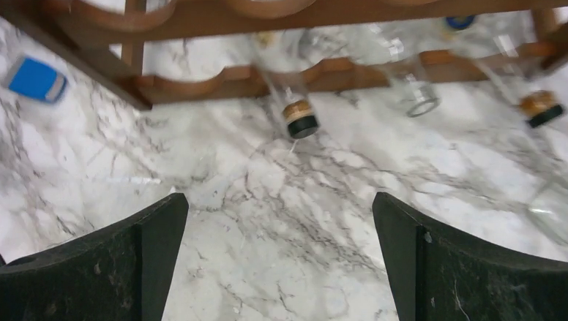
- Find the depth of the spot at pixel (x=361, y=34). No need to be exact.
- About 14 in
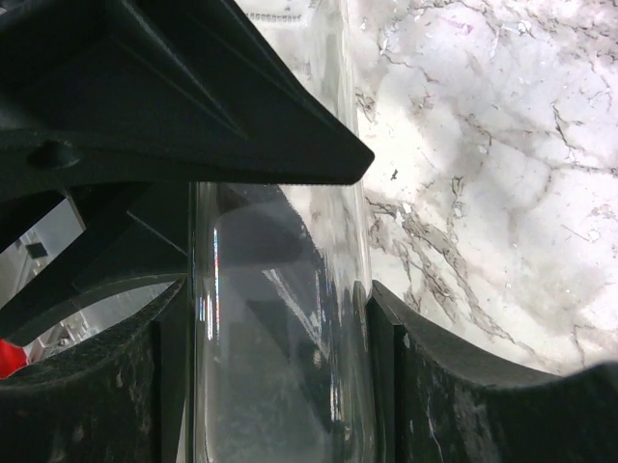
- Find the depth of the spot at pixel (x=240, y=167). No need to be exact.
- About 4 in
